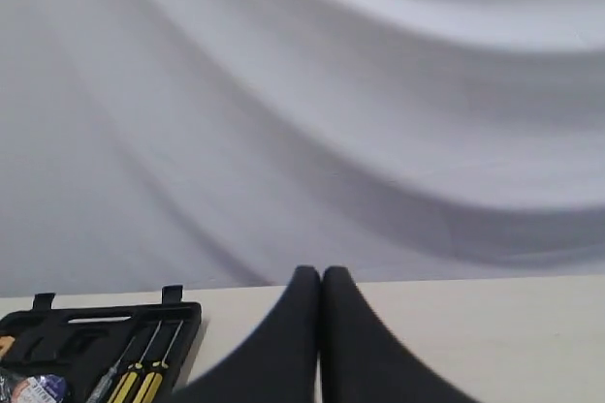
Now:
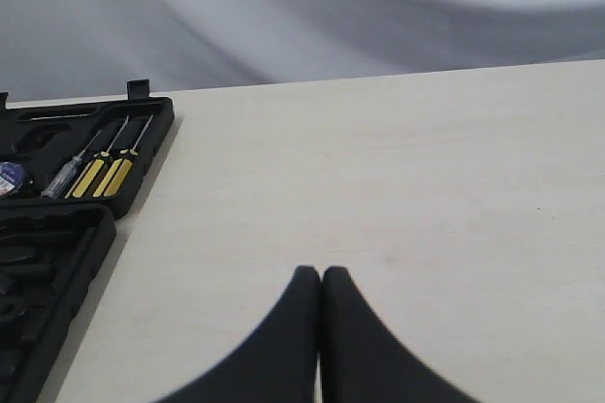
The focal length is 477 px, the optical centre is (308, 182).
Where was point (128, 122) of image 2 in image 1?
[160, 328]
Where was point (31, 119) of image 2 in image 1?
[73, 322]
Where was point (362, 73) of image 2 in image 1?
[371, 266]
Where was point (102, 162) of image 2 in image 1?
[135, 375]
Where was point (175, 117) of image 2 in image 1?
[202, 322]
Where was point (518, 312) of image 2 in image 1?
out of view
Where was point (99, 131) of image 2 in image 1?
[133, 337]
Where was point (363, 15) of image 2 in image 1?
[371, 218]
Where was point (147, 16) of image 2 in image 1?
[183, 216]
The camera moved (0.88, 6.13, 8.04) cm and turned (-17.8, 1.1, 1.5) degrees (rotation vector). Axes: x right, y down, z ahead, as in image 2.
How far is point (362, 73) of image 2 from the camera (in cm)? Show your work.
Same point in image 1: (371, 266)
Lens distortion: small
Corrected for the turn = (371, 266) rotated by (17.8, -1.1, -1.5) degrees = (362, 115)
Shift in y = 115 - 73 = 42 px
Pixels from centre = 115 - 182 = -67 px
Depth = (focal length * move down - pixels from centre * move ahead) / shift = (477 * 6.13 - (-67) * 8.04) / 42 = (2924.01 - (-538.68)) / 42 = 3462.69 / 42 = 82.4 cm
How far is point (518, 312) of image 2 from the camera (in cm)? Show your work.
Same point in image 1: out of view, so can't triangulate
Depth ≈ 31.8 cm
